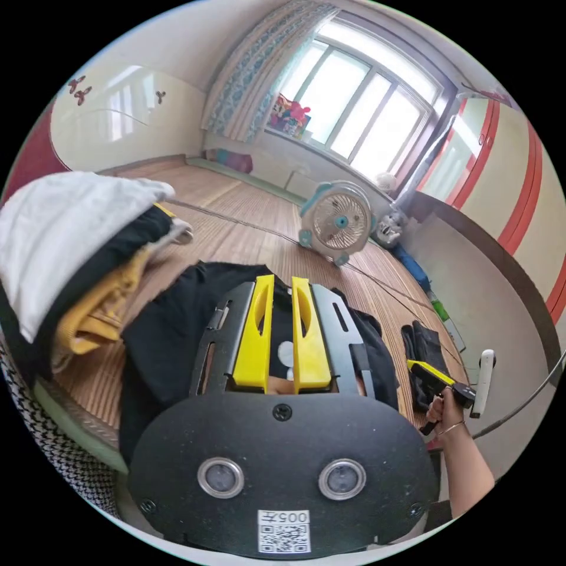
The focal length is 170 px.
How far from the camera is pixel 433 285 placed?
4.402 ft

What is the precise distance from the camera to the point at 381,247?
160.1 cm

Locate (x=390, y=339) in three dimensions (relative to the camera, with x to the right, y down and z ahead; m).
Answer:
(0.412, 0.208, 0.549)

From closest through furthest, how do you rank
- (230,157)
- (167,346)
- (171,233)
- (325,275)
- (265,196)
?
(167,346) < (171,233) < (325,275) < (265,196) < (230,157)

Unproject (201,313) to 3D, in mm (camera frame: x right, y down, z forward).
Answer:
(-169, 57, 308)

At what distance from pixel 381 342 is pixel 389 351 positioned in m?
0.06

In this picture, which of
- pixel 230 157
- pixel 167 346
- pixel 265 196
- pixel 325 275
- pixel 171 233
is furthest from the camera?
pixel 230 157

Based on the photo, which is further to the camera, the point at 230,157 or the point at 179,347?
the point at 230,157

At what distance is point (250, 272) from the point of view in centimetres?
45.3

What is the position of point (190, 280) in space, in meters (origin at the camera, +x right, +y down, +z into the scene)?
(-0.198, -0.010, 0.316)

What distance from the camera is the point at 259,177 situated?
4.994ft

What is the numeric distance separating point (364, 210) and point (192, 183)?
98.8cm

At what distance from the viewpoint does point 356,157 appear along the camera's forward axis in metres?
1.60

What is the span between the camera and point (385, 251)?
156.1 centimetres

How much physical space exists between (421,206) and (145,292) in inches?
89.57

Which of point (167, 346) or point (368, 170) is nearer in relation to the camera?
point (167, 346)

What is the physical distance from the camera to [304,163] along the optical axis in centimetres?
143.1

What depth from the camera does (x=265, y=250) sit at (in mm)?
595

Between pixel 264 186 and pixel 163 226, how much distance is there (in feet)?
4.47

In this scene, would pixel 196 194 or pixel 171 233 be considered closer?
pixel 171 233

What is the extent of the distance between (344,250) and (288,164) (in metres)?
1.32

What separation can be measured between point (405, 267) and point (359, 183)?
105.2 cm

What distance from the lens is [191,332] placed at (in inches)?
10.80
